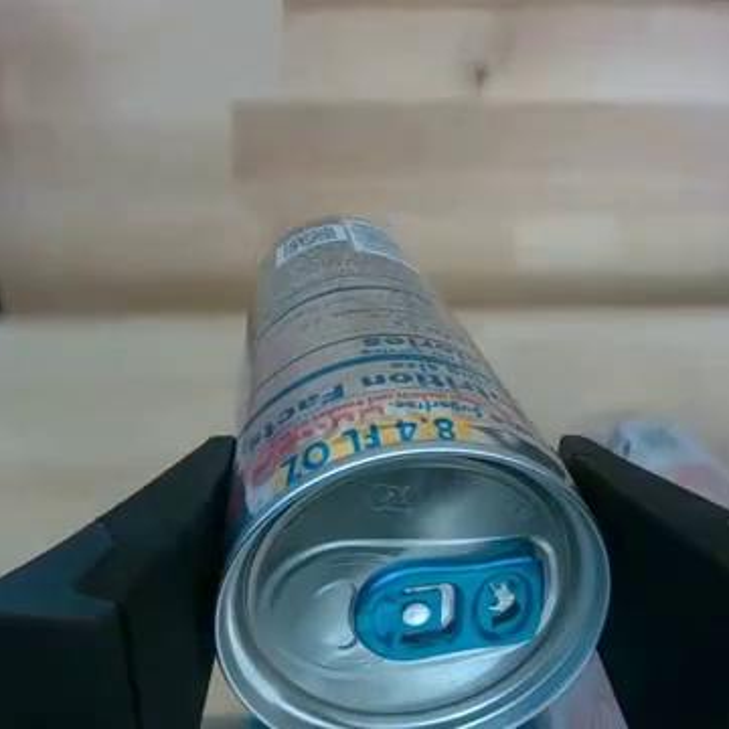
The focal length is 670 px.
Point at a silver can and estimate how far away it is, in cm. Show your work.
Pixel: (410, 610)
Endpoints: (237, 472), (563, 472)
Size in pixels = 563 - 237 = 326 px
True size ≈ 4.1 cm
Distance = focal length · true size / size in pixels = 670 · 4.1 / 326 = 8.4 cm
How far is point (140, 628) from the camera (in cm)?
6.3
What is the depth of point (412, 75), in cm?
25.2
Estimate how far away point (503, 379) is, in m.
0.26
